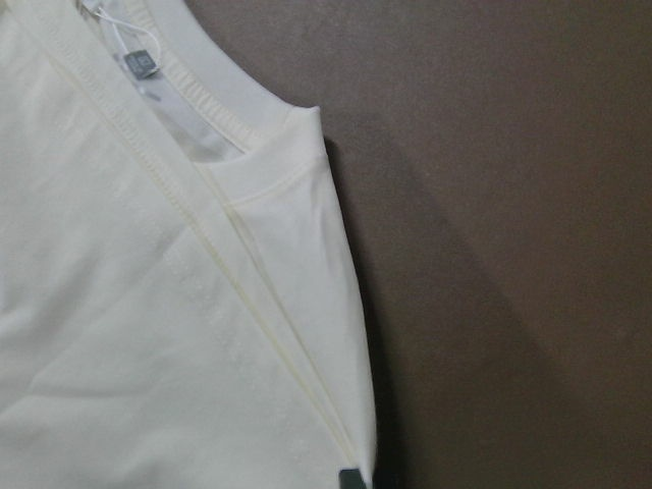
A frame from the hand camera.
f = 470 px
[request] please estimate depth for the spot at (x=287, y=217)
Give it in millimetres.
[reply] 207 mm
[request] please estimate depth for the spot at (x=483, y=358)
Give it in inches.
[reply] 7.4 in
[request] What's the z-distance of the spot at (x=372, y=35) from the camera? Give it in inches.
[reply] 8.3 in
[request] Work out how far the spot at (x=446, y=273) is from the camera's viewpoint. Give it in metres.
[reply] 0.194 m
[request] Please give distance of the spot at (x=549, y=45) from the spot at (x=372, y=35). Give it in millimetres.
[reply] 75 mm
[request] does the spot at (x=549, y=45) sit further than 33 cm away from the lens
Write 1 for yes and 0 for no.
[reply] 0
